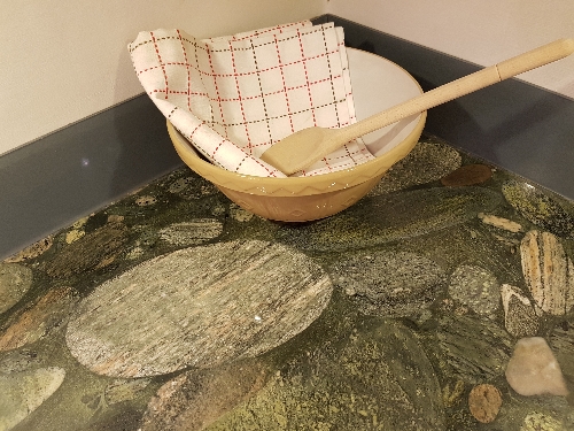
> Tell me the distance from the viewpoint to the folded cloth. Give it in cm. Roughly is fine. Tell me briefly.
The camera is 92 centimeters from the folded cloth.
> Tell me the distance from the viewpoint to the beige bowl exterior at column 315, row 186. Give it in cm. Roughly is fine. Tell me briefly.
The camera is 75 centimeters from the beige bowl exterior at column 315, row 186.
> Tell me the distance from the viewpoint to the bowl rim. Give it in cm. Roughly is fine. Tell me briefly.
The camera is 75 centimeters from the bowl rim.
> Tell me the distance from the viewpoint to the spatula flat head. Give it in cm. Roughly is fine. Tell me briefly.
The camera is 86 centimeters from the spatula flat head.
